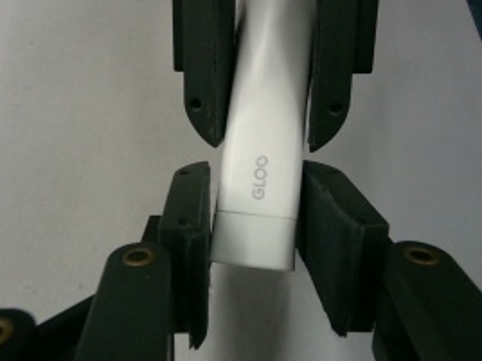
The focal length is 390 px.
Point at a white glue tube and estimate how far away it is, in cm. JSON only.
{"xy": [261, 171], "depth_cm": 8.4}
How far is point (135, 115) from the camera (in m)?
0.16
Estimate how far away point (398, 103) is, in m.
0.15
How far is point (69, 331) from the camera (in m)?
0.07
